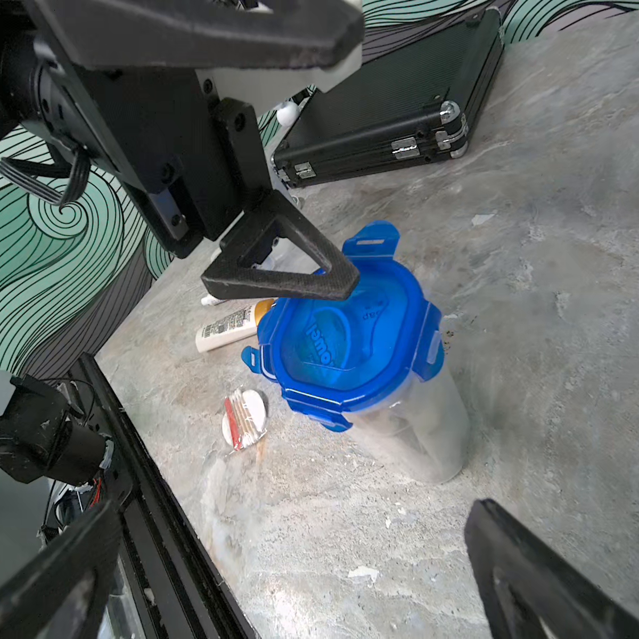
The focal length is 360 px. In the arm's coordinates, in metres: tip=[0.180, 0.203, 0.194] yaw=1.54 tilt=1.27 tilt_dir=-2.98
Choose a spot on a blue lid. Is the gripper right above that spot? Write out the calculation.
Blue lid: at (341, 351)
Spot straight below the gripper: (451, 611)
Gap right in the picture ≈ 0.002 m
Gap up in the picture ≈ 0.085 m
Picture right, in the arm's axes = (cos(yaw), sin(yaw)) = (cos(1.54), sin(1.54)) = (0.031, 1.000)
Picture up, in the arm's axes = (-sin(yaw), cos(yaw)) = (-1.000, 0.031)
Move = gap right · picture right + gap up · picture up = 0.002 · (0.031, 1.000) + 0.085 · (-1.000, 0.031) = (-0.085, 0.005) m
Target = tip + move = (0.180, 0.203) + (-0.085, 0.005) = (0.095, 0.208) m
Distance to move = √((-0.085)² + 0.005²) = 0.085 m
Lined up (within 0.02 m)? 0.085 ≥ 0.02, so no
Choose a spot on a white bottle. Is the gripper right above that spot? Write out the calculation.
White bottle: at (238, 325)
Spot straight below the gripper: (451, 611)
Gap right in the picture ≈ -0.174 m
Gap up in the picture ≈ 0.274 m
Picture right, in the arm's axes = (cos(yaw), sin(yaw)) = (cos(1.54), sin(1.54)) = (0.031, 1.000)
Picture up, in the arm's axes = (-sin(yaw), cos(yaw)) = (-1.000, 0.031)
Move = gap right · picture right + gap up · picture up = -0.174 · (0.031, 1.000) + 0.274 · (-1.000, 0.031) = (-0.279, -0.166) m
Target = tip + move = (0.180, 0.203) + (-0.279, -0.166) = (-0.099, 0.037) m
Distance to move = √((-0.279)² + (-0.166)²) = 0.325 m
Lined up (within 0.02 m)? 0.325 ≥ 0.02, so no
